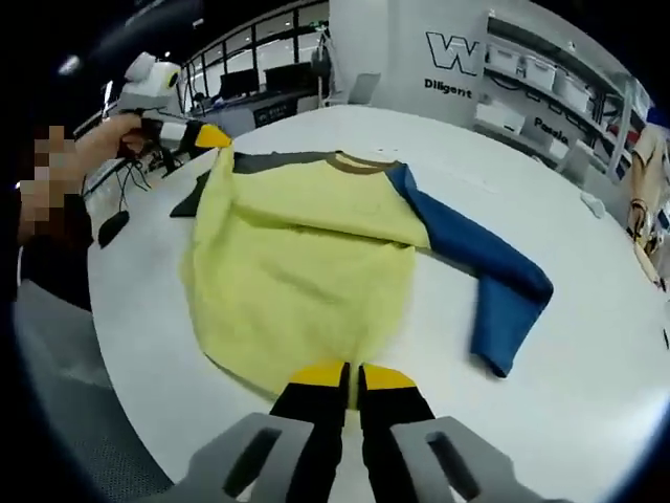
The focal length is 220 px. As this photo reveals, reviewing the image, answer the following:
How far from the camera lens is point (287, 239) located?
235 mm

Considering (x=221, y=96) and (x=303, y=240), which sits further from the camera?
(x=221, y=96)

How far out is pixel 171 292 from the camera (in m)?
0.187

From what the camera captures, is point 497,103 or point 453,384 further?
point 497,103

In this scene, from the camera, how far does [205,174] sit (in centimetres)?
35.6

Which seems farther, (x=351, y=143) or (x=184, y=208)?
(x=351, y=143)

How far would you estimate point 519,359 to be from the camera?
145mm

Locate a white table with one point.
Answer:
[586, 346]

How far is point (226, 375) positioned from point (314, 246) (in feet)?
0.496

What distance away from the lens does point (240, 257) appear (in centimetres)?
21.0

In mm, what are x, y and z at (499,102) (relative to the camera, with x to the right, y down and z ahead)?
(1400, -1469, 1246)

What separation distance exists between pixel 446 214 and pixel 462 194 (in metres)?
0.133

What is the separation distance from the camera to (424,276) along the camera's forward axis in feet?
0.688

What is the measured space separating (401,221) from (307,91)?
8.196 feet

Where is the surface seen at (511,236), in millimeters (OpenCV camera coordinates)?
(241, -39, 258)

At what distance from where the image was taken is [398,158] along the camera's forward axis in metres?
0.403

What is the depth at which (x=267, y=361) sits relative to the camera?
0.141m

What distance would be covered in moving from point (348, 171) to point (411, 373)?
0.309 metres
